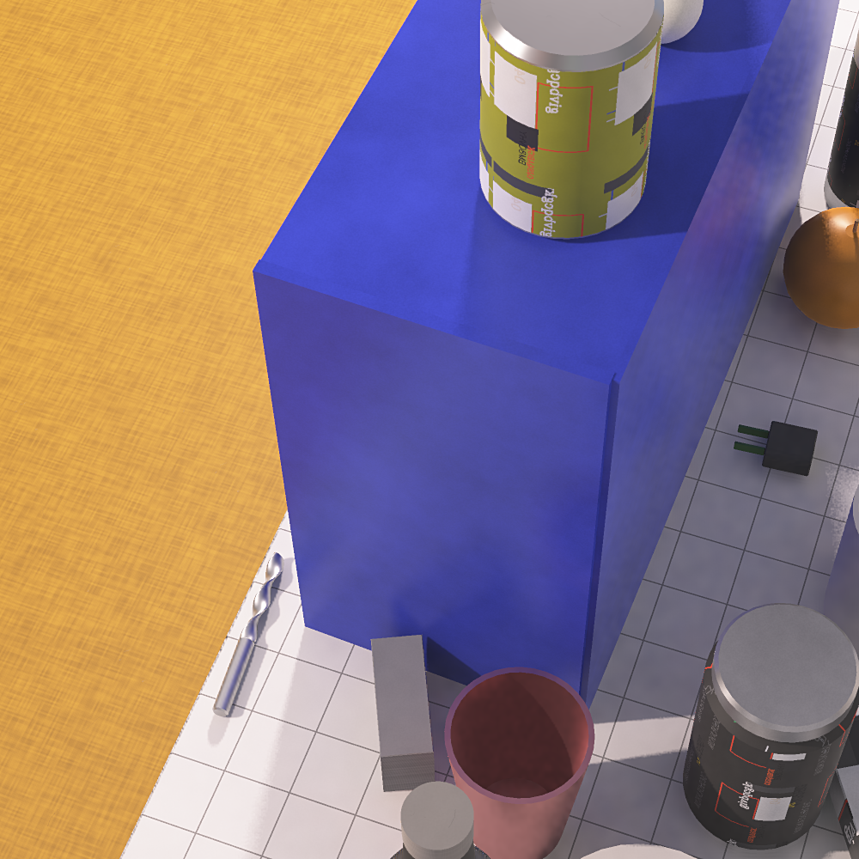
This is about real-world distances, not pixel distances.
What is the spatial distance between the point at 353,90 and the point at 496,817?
1494mm

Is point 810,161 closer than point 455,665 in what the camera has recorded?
No

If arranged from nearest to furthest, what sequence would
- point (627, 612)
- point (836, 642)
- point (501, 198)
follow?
point (501, 198)
point (836, 642)
point (627, 612)

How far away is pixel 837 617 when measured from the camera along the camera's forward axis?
107.6 cm

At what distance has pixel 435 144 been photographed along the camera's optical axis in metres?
0.882

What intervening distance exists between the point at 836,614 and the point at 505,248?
35.1 centimetres

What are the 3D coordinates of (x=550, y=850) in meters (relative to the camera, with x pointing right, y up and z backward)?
(0.064, -0.222, -1.018)

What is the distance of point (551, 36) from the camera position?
2.510 ft

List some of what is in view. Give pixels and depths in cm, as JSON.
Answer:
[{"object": "jar", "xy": [770, 725], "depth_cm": 90.8}]

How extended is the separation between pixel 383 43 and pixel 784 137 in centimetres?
133.3

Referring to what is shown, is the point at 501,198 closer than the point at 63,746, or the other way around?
the point at 501,198

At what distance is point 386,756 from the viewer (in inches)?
39.69

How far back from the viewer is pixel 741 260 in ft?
3.548

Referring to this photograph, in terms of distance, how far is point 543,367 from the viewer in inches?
31.95

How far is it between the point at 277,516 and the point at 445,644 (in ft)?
3.080

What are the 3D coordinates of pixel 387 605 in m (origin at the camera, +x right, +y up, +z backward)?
(-0.022, -0.095, -1.041)

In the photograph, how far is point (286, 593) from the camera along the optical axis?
1116 millimetres

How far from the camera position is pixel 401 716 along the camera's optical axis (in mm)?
1021
